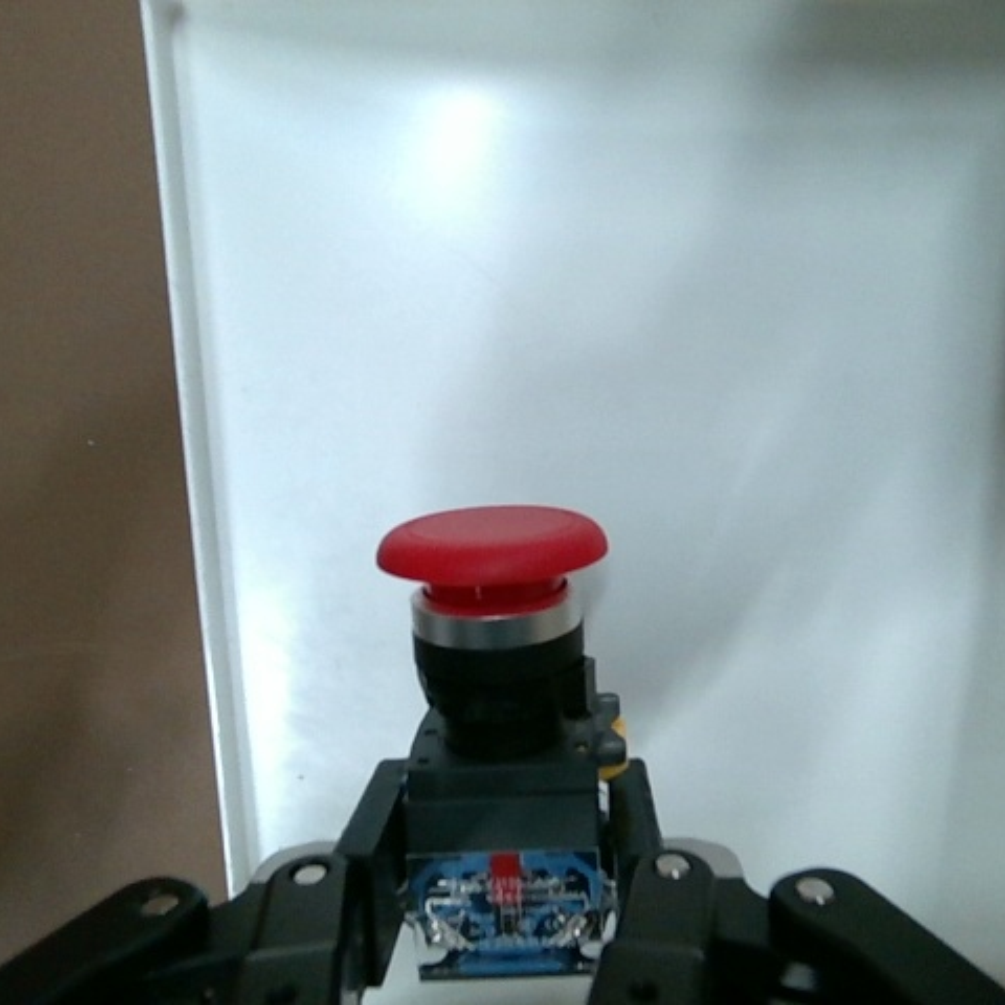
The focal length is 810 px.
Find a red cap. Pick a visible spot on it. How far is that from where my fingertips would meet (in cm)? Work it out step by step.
Where the fingertips would meet: at (510, 800), depth: about 16.4 cm
Red cap: at (482, 560), depth: about 13.6 cm
Ahead = object depth - fingertip depth = 13.6 - 16.4 = -2.8 cm
Right of the fingertips: about -0.3 cm
Down from the fingertips: about -5.1 cm
Total distance = sqrt(ahead^2 + right^2 + down^2) = sqrt((-2.8)^2 + (-0.3)^2 + (-5.1)^2) = 5.8 cm
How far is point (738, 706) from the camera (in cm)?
29.6
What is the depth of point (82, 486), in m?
0.34
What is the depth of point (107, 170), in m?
0.31
